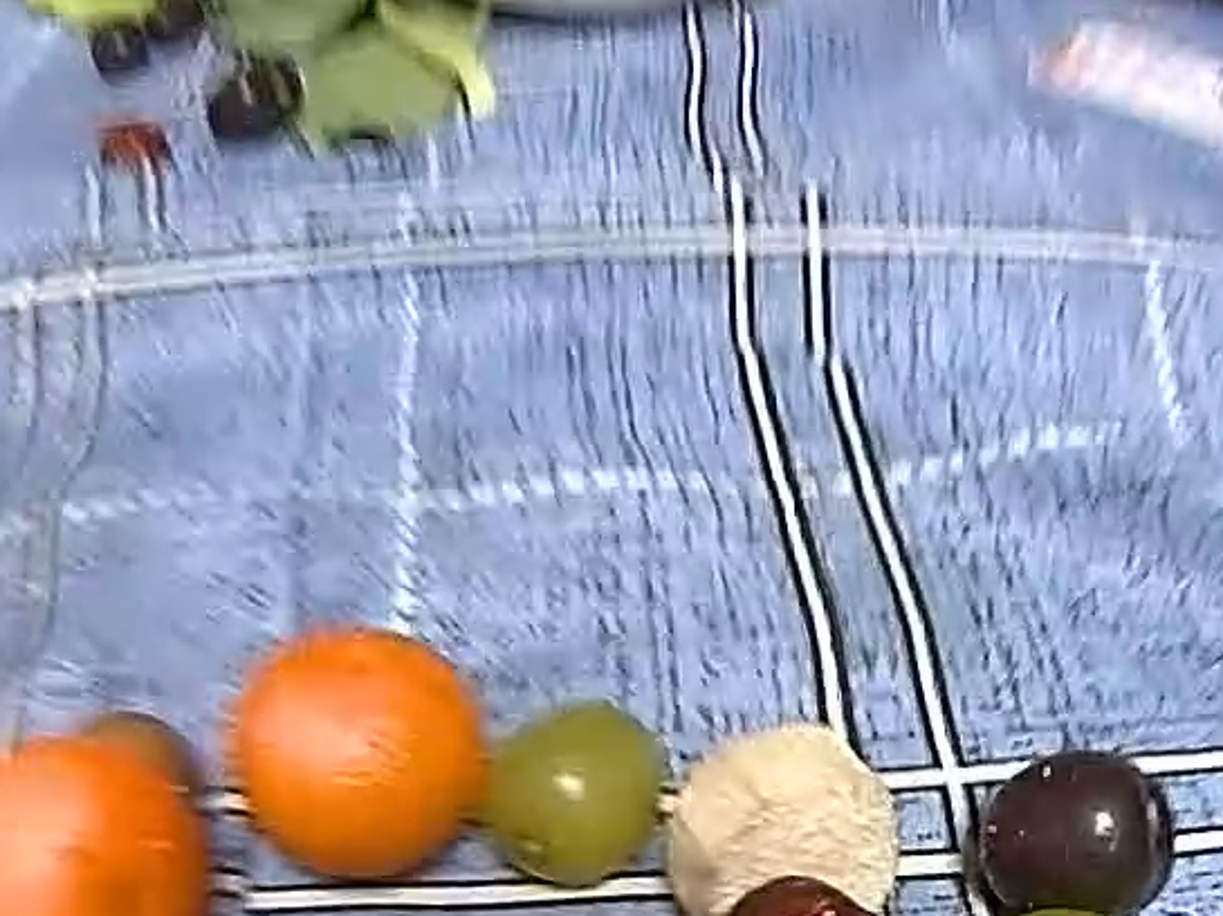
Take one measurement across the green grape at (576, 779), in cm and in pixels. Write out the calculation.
Actual size ≈ 2.5 cm
Edge pixels: (562, 884), (587, 704)
Size in the image = √((587 - 562)² + (884 - 704)²) = 182 px
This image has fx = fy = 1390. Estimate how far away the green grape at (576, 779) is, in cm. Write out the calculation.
Depth = focal length · actual size / size in the image = 1390 · 2.5 / 182 = 19.1 cm
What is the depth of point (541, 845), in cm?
18.6
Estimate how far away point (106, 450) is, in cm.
25.1
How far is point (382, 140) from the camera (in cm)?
32.8
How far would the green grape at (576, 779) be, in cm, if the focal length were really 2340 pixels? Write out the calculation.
Depth = focal length · actual size / size in the image = 2340 · 2.5 / 182 = 32.1 cm
